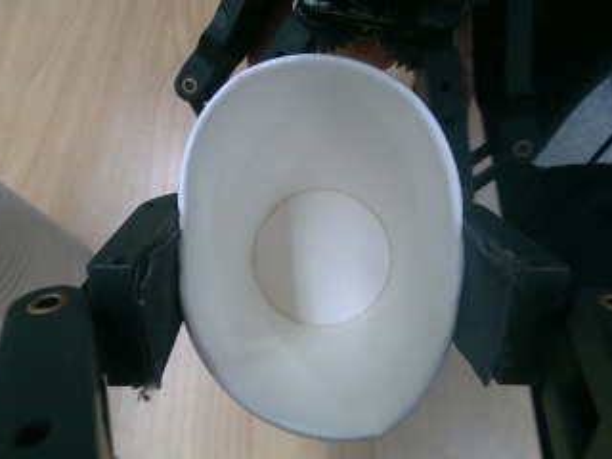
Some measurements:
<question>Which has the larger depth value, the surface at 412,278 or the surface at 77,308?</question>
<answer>the surface at 412,278</answer>
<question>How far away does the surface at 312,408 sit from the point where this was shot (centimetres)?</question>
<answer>roughly 9.3 centimeters</answer>
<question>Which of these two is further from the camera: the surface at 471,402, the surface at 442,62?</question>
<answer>the surface at 471,402</answer>
